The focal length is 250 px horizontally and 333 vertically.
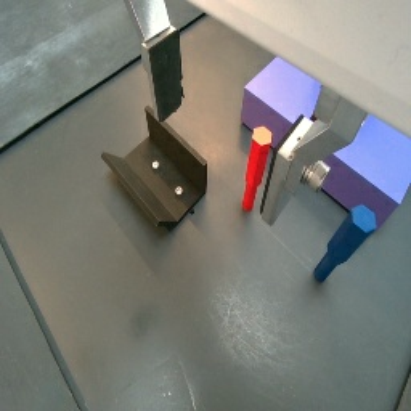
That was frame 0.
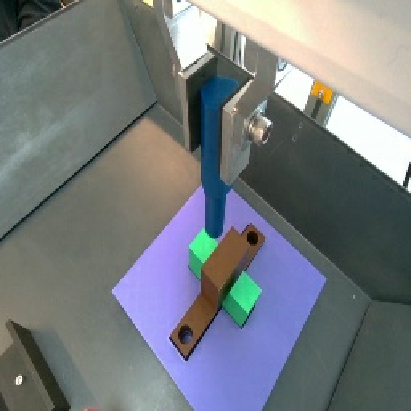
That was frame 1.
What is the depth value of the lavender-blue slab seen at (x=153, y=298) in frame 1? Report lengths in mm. 363 mm
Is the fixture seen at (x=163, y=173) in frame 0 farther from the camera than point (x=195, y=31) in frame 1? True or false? true
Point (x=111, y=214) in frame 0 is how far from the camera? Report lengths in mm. 343 mm
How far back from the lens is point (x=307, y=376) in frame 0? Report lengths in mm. 260 mm
